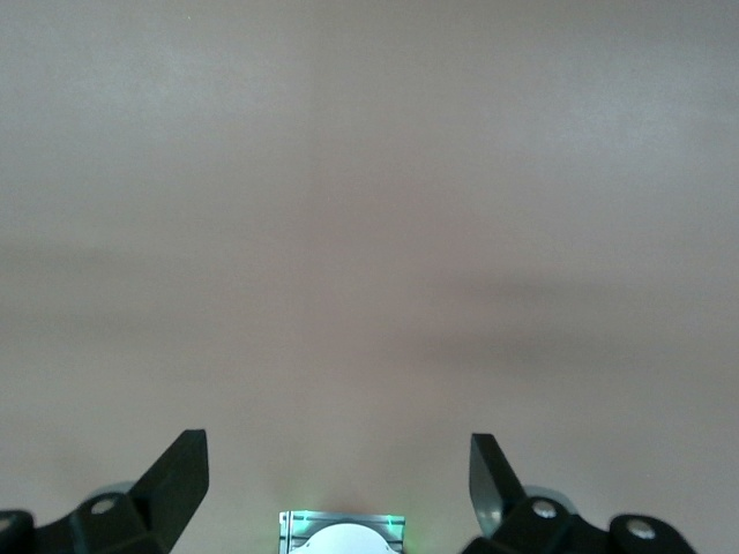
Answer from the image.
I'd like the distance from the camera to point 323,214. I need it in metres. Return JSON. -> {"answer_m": 0.577}
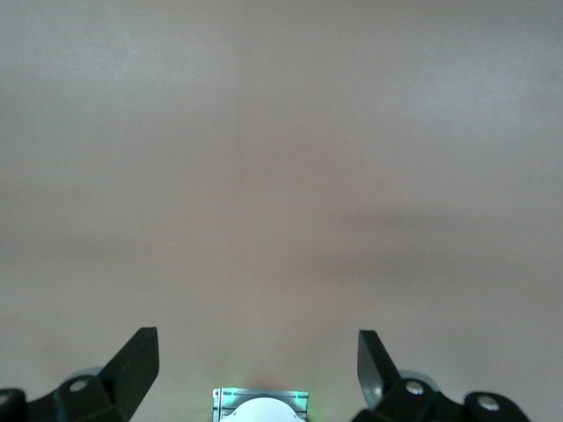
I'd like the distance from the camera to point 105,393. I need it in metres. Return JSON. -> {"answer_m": 0.108}
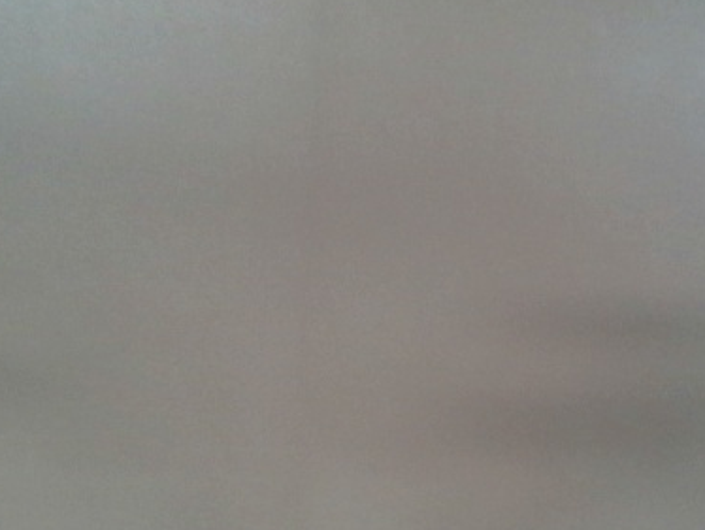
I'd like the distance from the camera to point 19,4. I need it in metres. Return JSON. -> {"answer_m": 0.560}
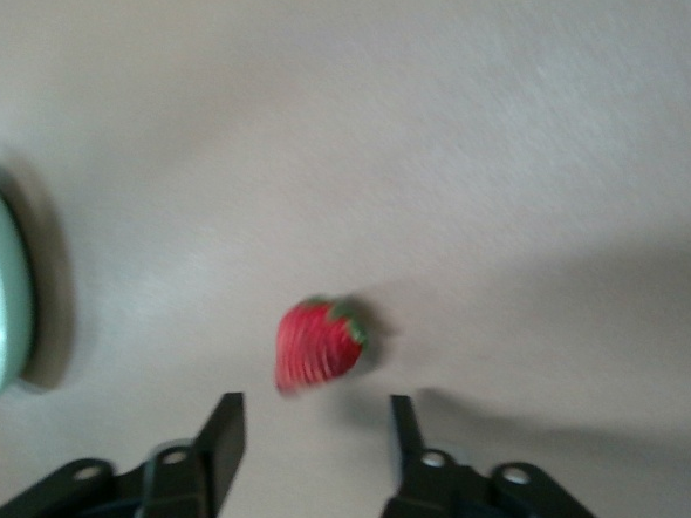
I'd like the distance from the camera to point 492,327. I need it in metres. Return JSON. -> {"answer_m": 0.145}
